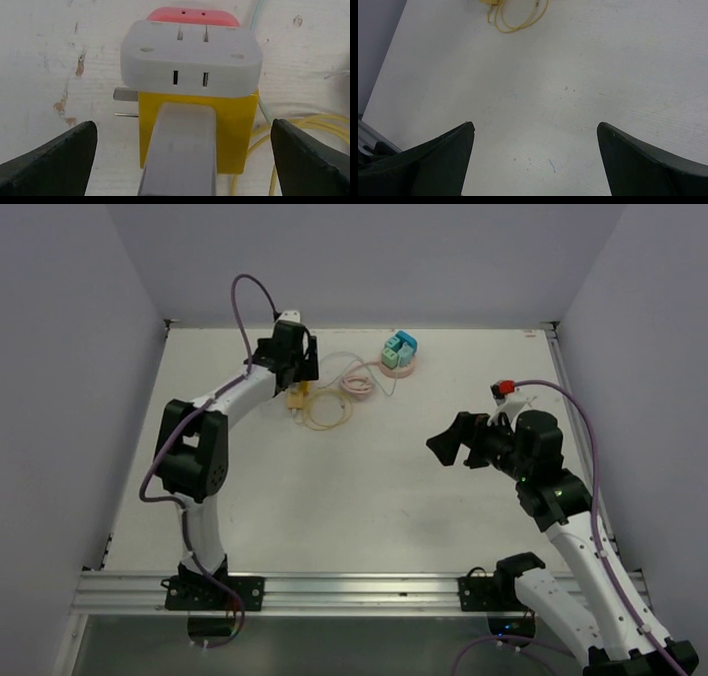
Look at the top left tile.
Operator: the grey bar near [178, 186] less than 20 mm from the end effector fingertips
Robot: nope
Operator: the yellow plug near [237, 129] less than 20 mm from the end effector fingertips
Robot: nope
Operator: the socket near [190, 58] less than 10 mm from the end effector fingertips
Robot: nope
